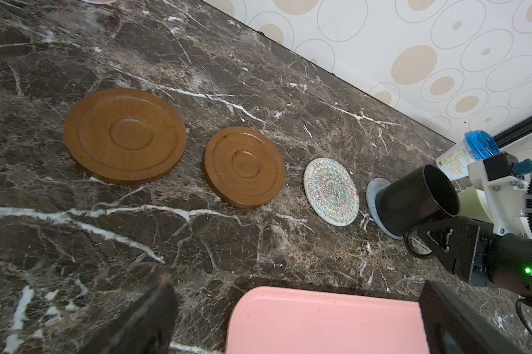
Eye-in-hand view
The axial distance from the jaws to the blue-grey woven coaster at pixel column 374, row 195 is twelve inches.
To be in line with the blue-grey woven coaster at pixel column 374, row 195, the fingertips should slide five inches right.
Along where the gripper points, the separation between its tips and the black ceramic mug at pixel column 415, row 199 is nine inches.
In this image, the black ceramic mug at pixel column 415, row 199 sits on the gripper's right.
